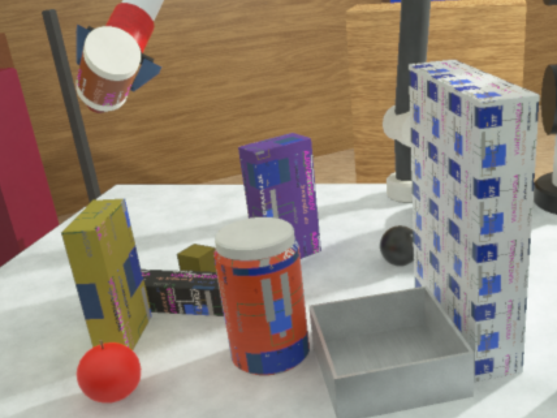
* **the bin at column 387, row 344 to the bottle at column 107, row 68 straight line:** 0.483 m
* **distance from camera to the jar at column 262, row 294:** 0.678 m
* **closer: the bin at column 387, row 344 or the bottle at column 107, row 68:** the bin
* **pixel column 394, row 125 depth:** 1.118 m
* **sensor-to-pixel column 499, row 69 distance:** 1.928 m
* **depth diff pixel column 284, row 177 - pixel column 318, row 354:** 0.209 m
